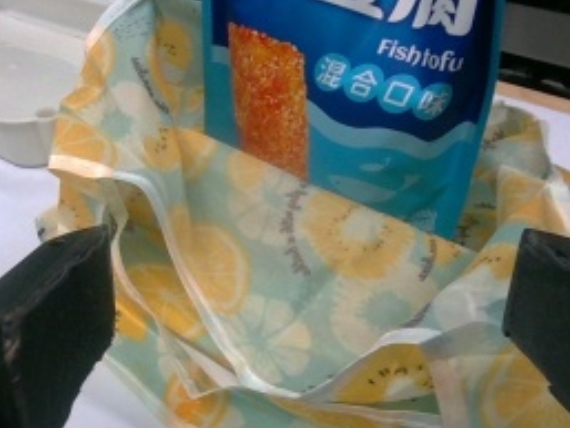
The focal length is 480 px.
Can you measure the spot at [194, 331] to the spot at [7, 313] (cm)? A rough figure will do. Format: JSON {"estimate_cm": 14}
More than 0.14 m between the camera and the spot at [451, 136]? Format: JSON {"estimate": true}
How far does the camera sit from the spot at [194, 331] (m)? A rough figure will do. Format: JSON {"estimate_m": 0.20}
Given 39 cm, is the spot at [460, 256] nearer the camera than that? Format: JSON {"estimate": true}
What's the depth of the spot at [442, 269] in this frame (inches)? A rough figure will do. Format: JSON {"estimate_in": 8}
